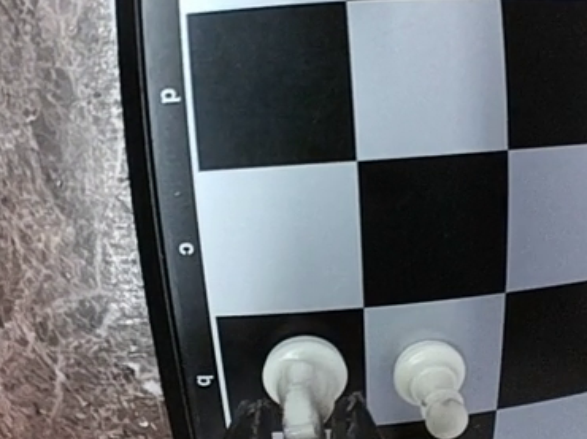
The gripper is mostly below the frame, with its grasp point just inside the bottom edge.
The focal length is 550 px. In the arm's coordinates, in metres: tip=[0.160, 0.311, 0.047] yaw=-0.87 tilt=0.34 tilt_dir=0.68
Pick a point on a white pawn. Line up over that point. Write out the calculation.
White pawn: pixel (429, 376)
Going straight down, the gripper lands at: (301, 423)
Gap right in the image ≈ 0.026 m
Gap up in the image ≈ 0.002 m
Image right, in the arm's axes = (cos(yaw), sin(yaw)) = (cos(-0.87), sin(-0.87)) = (0.645, -0.764)
Image up, in the arm's axes = (-sin(yaw), cos(yaw)) = (0.764, 0.645)
Move = gap right · image right + gap up · image up = 0.026 · (0.645, -0.764) + 0.002 · (0.764, 0.645) = (0.018, -0.019) m
New position = tip + move = (0.160, 0.311) + (0.018, -0.019) = (0.178, 0.292) m
Length of the move = √(0.018² + (-0.019)²) = 0.026 m
Lined up to begin with (within 0.02 m)? 0.026 ≥ 0.02, so no
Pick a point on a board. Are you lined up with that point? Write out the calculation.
Board: pixel (421, 137)
Going straight down, the gripper lands at: (301, 423)
Gap right in the image ≈ 0.024 m
Gap up in the image ≈ 0.052 m
Image right, in the arm's axes = (cos(yaw), sin(yaw)) = (cos(-0.87), sin(-0.87)) = (0.645, -0.764)
Image up, in the arm's axes = (-sin(yaw), cos(yaw)) = (0.764, 0.645)
Move = gap right · image right + gap up · image up = 0.024 · (0.645, -0.764) + 0.052 · (0.764, 0.645) = (0.055, 0.015) m
New position = tip + move = (0.160, 0.311) + (0.055, 0.015) = (0.215, 0.326) m
Length of the move = √(0.055² + 0.015²) = 0.057 m
Lined up (within 0.02 m)? 0.057 ≥ 0.02, so no
